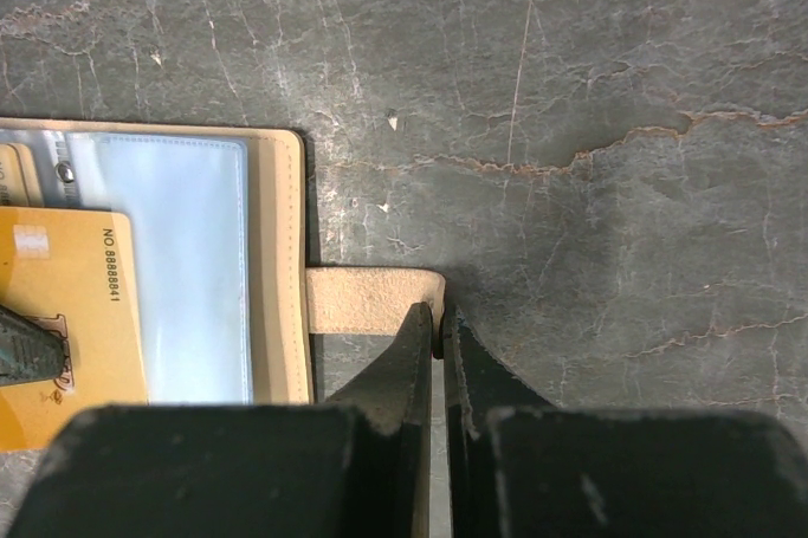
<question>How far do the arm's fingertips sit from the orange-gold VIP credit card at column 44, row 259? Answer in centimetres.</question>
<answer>Something like 12.5 centimetres.</answer>
